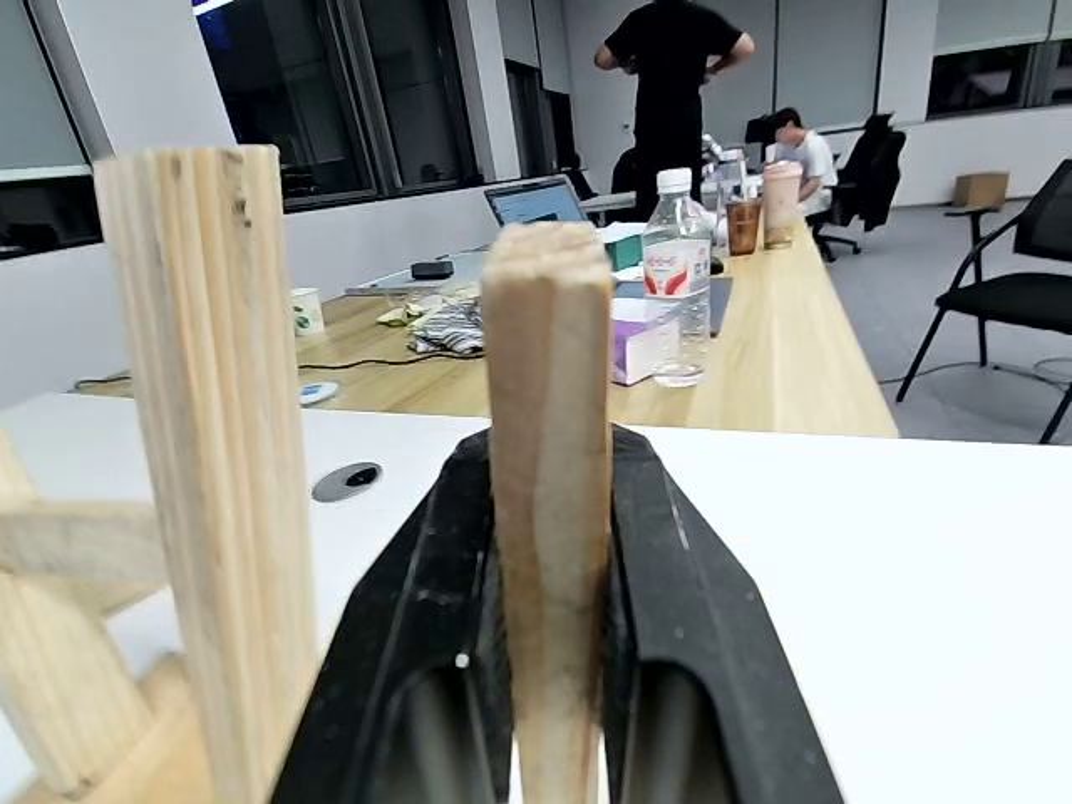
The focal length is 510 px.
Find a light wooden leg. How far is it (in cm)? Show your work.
Pixel: (553, 540)
Edge pixels: (494, 514), (608, 514)
Span in pixels = 608 - 494 = 114 px
True span: about 1.4 cm
Distance from the camera = focal length * true span / span in pixels = 510 * 1.4 / 114 = 6.3 cm
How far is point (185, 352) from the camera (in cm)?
10.3
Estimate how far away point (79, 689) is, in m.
0.201
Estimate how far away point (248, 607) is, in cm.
12.2
